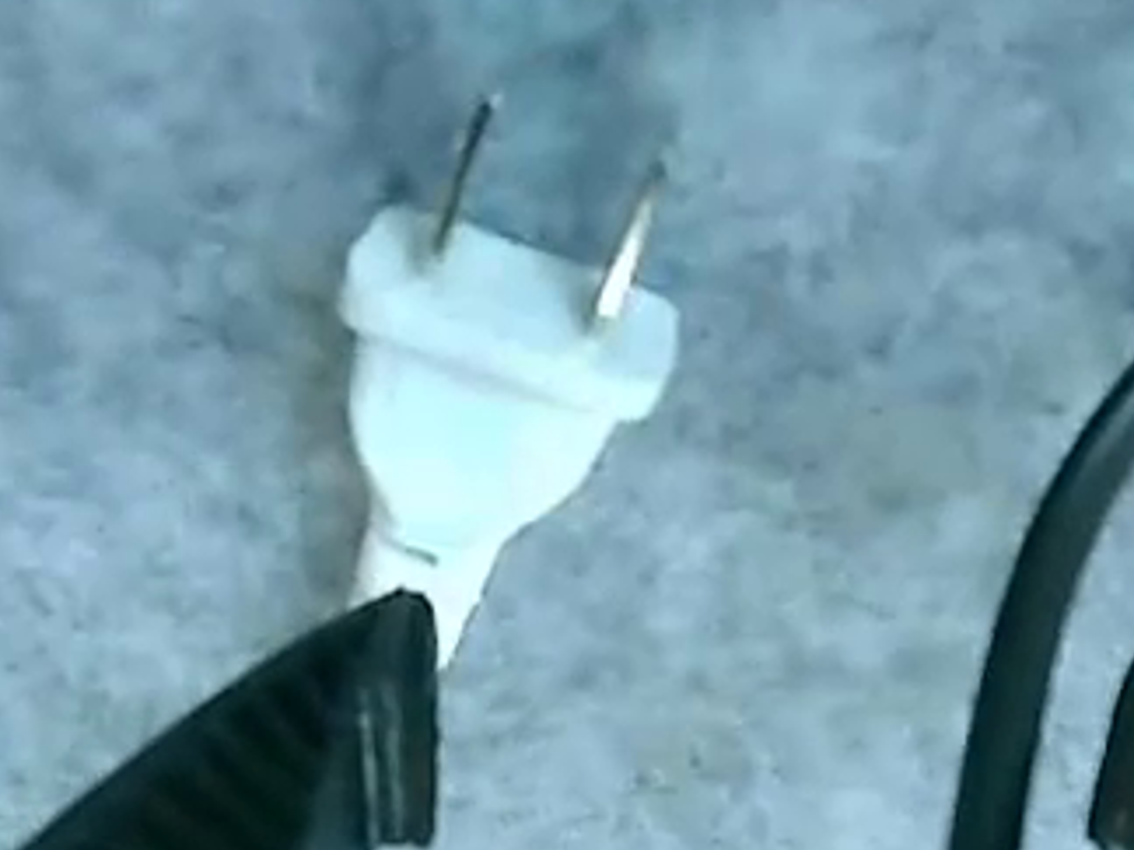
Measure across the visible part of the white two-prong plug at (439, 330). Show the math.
Physical span ≈ 2.5 cm
Endpoints: (351, 259), (596, 457)
Span in pixels = √((596 - 351)² + (457 - 259)²) = 315 px
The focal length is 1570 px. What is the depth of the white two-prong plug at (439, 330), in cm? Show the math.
Distance from the camera = focal length · physical span / span in pixels = 1570 · 2.5 / 315 = 12.5 cm
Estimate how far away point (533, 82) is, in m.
0.115
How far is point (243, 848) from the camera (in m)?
0.098
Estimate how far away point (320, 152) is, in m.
0.119
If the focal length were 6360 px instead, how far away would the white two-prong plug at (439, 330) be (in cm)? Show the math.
Distance from the camera = focal length · physical span / span in pixels = 6360 · 2.5 / 315 = 50.5 cm
